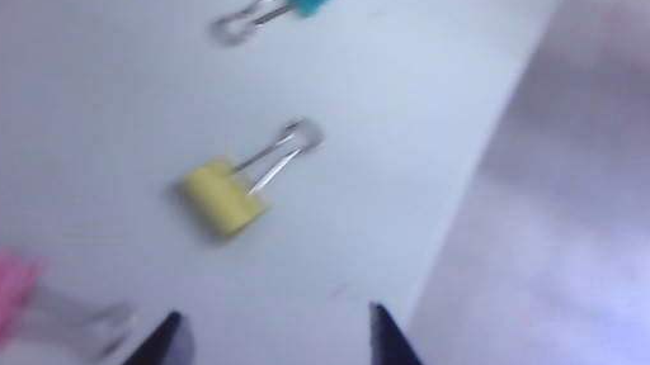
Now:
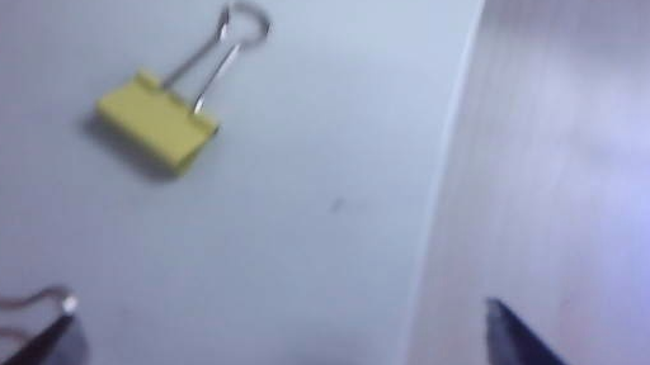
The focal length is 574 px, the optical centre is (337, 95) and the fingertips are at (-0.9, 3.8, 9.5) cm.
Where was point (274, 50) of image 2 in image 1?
[321, 159]
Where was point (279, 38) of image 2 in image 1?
[327, 151]
